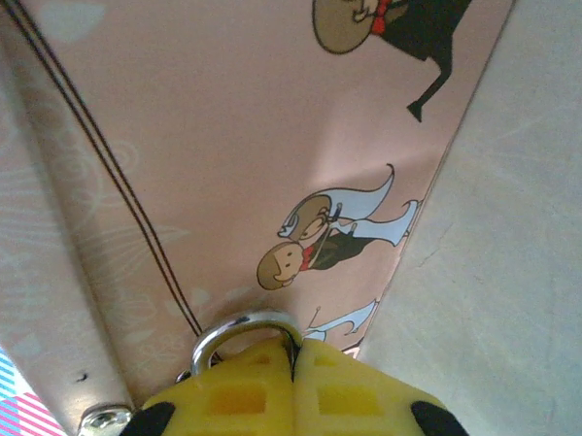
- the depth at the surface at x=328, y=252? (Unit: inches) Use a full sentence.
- The distance from the camera to the surface at x=328, y=252 is 3.2 in.
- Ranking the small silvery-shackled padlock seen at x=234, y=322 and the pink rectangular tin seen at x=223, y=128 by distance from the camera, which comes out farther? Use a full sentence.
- From the camera's viewpoint, the farther of the small silvery-shackled padlock seen at x=234, y=322 and the pink rectangular tin seen at x=223, y=128 is the small silvery-shackled padlock.
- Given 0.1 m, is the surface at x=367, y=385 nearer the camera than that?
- Yes.
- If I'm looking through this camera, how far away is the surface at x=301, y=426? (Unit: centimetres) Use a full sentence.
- The distance between the lens and the surface at x=301, y=426 is 5.7 cm.
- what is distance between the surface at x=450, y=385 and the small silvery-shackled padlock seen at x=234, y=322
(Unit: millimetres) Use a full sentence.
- The distance from the surface at x=450, y=385 to the small silvery-shackled padlock seen at x=234, y=322 is 59 mm.
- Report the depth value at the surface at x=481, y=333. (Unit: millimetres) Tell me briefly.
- The depth of the surface at x=481, y=333 is 84 mm.
